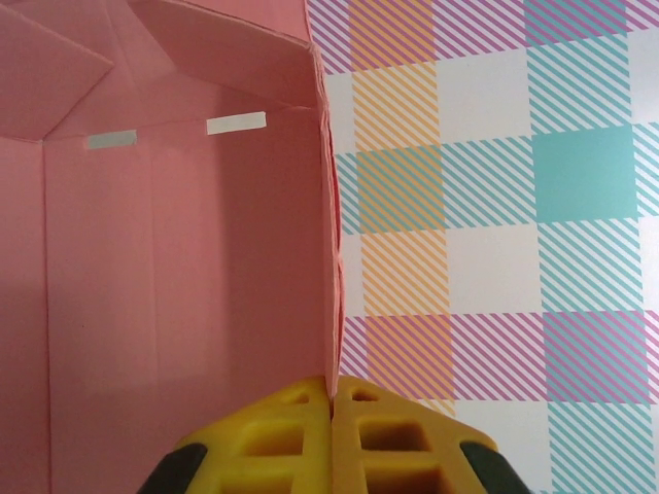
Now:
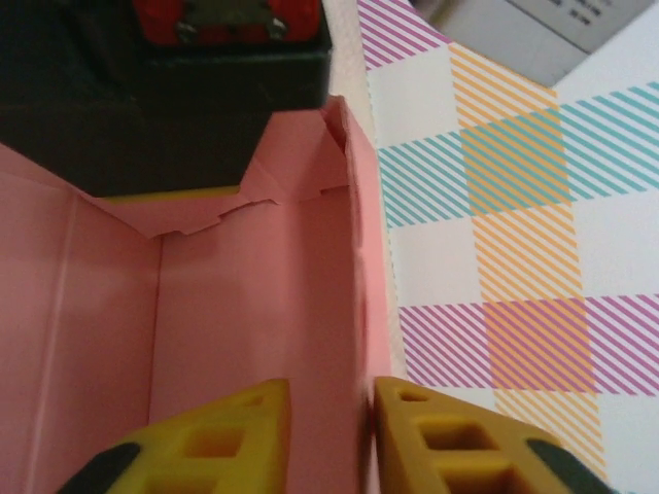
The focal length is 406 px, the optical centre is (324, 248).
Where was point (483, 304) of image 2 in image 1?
[365, 317]
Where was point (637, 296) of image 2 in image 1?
[491, 315]
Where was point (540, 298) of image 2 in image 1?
[414, 314]
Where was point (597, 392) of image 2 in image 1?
[456, 399]
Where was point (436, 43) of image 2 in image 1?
[341, 69]
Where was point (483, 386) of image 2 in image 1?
hidden
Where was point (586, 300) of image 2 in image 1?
[452, 316]
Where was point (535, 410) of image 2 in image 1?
hidden
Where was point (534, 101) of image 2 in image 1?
[421, 137]
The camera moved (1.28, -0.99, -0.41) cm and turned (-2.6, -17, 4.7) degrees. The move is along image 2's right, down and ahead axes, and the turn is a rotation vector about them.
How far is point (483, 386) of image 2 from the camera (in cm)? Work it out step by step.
Match in image 1: hidden, so can't triangulate
Depth by eye ~ 40.3 cm
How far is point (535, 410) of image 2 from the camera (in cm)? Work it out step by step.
Match in image 1: hidden, so can't triangulate
Depth by eye ~ 38.1 cm
